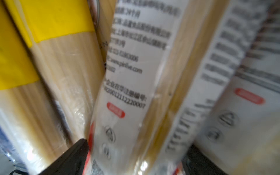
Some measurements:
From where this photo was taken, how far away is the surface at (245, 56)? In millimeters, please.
62 millimeters
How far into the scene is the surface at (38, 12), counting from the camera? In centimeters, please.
6.0 centimeters
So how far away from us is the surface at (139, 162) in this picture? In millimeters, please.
68 millimeters
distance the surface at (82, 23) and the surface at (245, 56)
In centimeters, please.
10.6 centimeters
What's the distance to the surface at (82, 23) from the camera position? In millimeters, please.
64 millimeters
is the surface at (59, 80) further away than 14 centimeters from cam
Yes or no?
no
